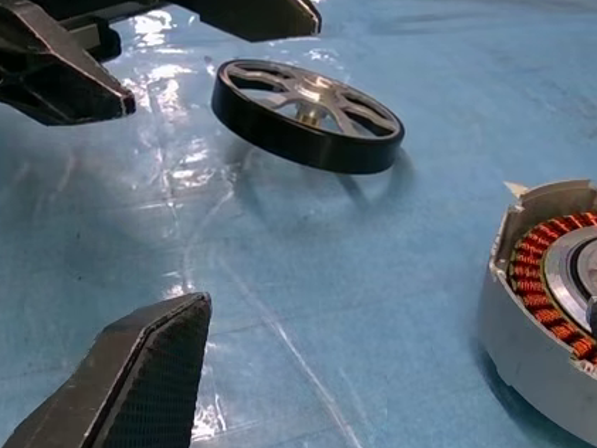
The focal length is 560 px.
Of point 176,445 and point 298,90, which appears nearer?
point 176,445

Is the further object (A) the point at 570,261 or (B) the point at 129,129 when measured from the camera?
(B) the point at 129,129

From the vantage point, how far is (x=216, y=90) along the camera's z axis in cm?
22.9

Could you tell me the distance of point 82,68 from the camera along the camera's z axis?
0.430ft

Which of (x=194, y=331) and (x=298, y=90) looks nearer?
(x=194, y=331)

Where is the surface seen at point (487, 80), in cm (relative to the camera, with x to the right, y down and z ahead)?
(11.4, -8.7, 33.8)

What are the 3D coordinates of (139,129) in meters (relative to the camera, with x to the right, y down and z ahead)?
(-0.074, -0.044, 0.271)

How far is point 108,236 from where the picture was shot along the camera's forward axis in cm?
20.6

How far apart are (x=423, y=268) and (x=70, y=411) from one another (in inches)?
5.69

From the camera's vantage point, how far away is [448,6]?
462 millimetres

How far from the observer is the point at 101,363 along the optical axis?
0.239ft

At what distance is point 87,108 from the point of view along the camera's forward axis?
13.7cm

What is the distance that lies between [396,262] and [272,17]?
0.092m

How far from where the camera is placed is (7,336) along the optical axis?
0.166 meters

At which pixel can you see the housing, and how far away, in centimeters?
[532,346], 13.6 centimeters

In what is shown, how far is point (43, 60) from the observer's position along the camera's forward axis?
133 mm

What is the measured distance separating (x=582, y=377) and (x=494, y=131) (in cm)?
18.0

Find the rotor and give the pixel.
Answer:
(307, 114)

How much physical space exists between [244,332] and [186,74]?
0.656 ft
